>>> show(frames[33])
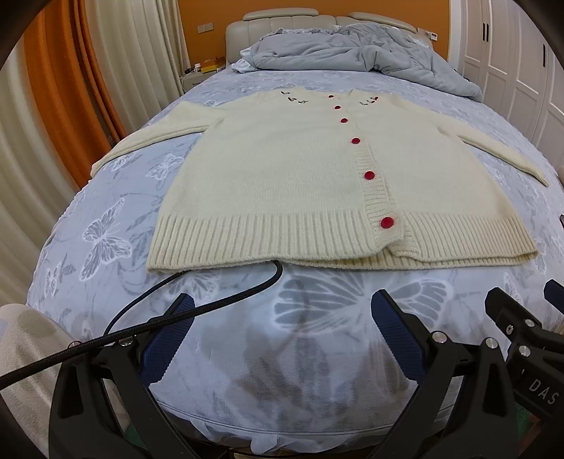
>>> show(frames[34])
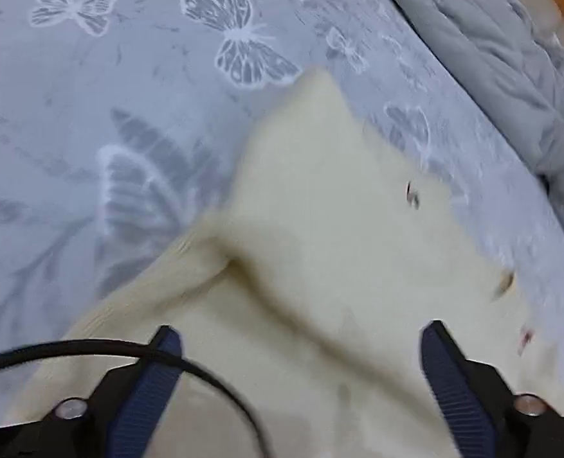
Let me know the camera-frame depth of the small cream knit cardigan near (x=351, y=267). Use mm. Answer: around 224 mm
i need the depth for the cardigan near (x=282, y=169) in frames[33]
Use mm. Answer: around 255 mm
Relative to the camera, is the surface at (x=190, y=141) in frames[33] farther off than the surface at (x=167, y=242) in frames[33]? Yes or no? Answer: yes
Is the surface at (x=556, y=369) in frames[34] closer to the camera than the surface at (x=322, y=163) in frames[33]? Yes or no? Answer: no
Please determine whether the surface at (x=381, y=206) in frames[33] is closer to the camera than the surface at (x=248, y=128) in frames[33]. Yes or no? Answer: yes
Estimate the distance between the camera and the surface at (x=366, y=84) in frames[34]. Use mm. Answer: around 414 mm
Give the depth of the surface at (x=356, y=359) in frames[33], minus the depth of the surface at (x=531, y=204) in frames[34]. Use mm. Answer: -561 mm
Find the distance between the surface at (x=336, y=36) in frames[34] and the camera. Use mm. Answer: around 432 mm
